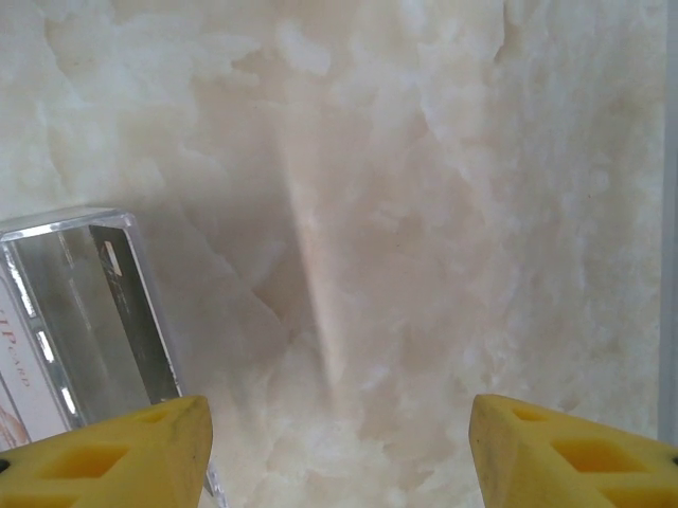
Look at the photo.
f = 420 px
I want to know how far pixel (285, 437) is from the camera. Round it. About 8 inches from the camera.
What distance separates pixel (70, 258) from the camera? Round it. About 6 inches from the camera.
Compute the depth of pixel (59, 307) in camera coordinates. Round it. About 6 inches.
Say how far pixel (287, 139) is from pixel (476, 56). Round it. roughly 4 inches
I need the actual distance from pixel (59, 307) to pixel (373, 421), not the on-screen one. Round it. Somewhere around 6 inches.
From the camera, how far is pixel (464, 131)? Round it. It's roughly 8 inches from the lens.
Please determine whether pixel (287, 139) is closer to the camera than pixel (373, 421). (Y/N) Y
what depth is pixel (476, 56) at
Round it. Approximately 8 inches.
